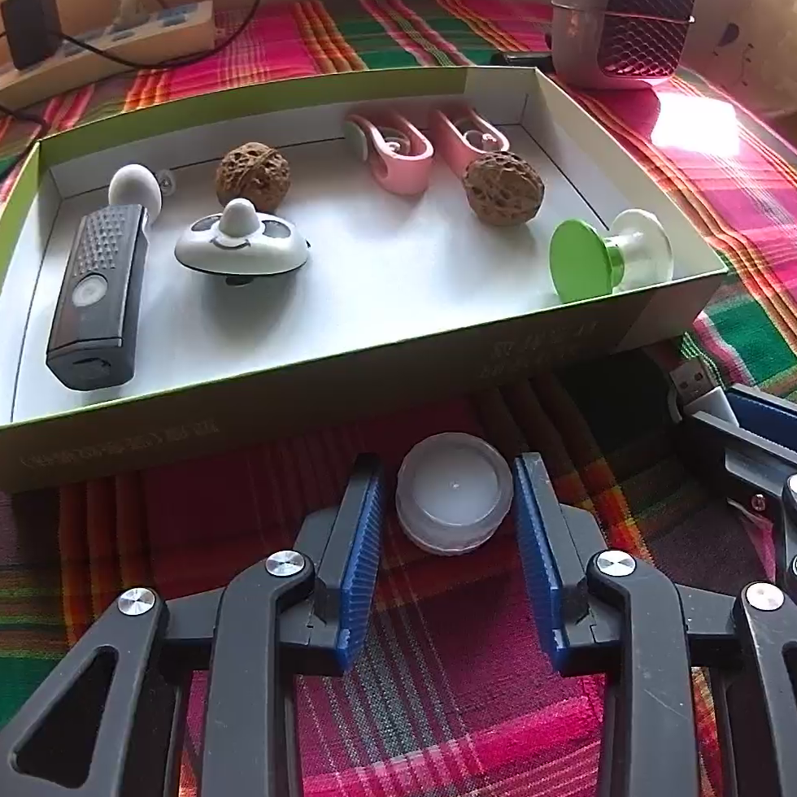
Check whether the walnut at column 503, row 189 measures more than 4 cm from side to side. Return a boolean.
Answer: False
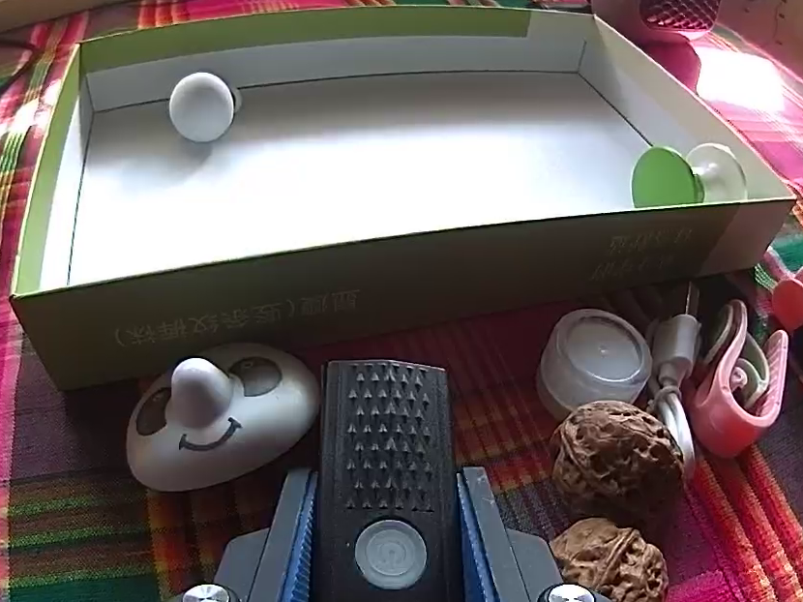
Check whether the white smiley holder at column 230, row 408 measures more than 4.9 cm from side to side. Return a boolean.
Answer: False
